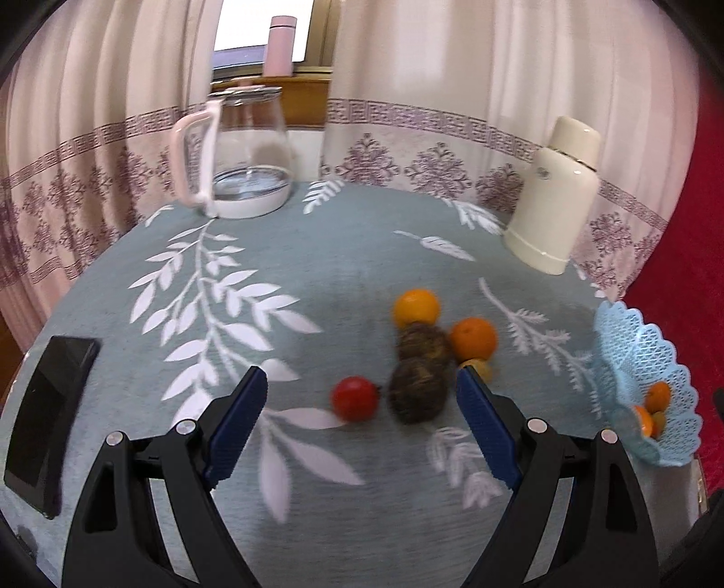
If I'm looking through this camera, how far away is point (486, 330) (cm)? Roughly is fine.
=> 20
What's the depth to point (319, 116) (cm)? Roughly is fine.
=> 48
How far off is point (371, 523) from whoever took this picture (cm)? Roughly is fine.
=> 11
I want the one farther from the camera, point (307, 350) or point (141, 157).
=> point (141, 157)
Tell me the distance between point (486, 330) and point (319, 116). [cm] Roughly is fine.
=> 52
